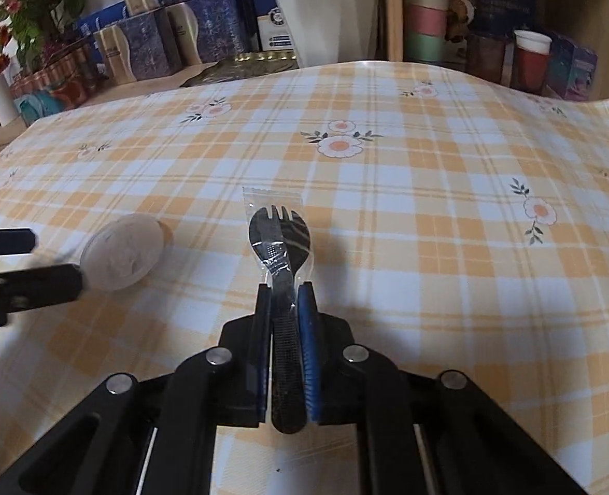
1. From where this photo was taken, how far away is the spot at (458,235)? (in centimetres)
18.8 cm.
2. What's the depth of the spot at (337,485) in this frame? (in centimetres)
10.5 cm.
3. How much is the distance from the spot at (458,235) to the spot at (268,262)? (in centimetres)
12.7 cm.
